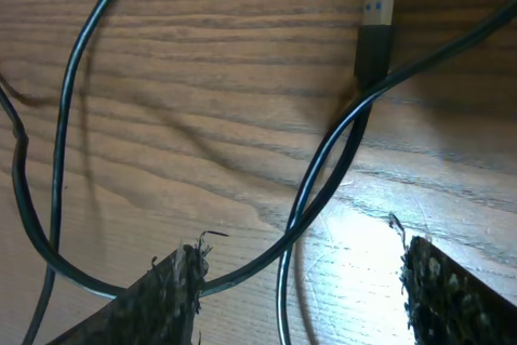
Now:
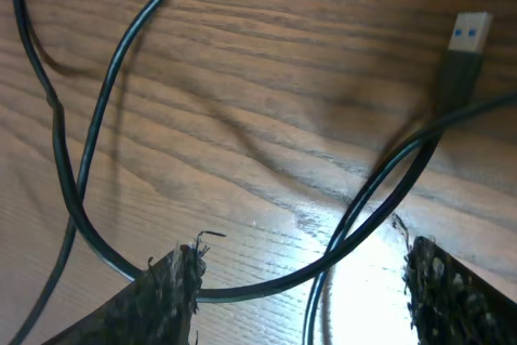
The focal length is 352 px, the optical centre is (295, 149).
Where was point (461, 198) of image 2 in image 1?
[404, 170]
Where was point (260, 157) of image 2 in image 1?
[215, 157]
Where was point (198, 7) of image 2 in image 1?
[134, 21]
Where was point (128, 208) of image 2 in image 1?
[109, 223]
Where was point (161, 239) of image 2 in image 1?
[144, 248]
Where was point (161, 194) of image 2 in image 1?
[136, 205]
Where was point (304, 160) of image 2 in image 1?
[254, 154]
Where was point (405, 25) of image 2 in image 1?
[322, 7]
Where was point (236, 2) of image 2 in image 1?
[166, 11]
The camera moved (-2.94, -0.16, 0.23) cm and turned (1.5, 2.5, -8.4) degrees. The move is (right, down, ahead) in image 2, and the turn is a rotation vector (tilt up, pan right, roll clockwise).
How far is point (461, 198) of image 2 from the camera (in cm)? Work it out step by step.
In image 1: (404, 170)
Lens distortion: small
Corrected for the turn = (404, 170) rotated by (-1.5, -2.5, 8.4) degrees = (383, 193)
Shift in x = 383 - 461 = -78 px
Pixels from centre = 383 - 295 = 88 px
Depth = (focal length * move right - pixels from centre * move ahead) / shift = (352 * (-2.94) - 88 * 0.23) / (-78) = (-1034.88 - 20.24) / (-78) = -1055.12 / (-78) = 13.5 cm
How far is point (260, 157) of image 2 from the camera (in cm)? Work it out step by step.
In image 1: (215, 157)
Lens distortion: small
Corrected for the turn = (215, 157) rotated by (-1.5, -2.5, 8.4) degrees = (198, 153)
Shift in x = 198 - 260 = -62 px
Pixels from centre = 198 - 295 = -97 px
Depth = (focal length * move right - pixels from centre * move ahead) / shift = (352 * (-2.94) - (-97) * 0.23) / (-62) = (-1034.88 - (-22.31)) / (-62) = -1012.57 / (-62) = 16.3 cm
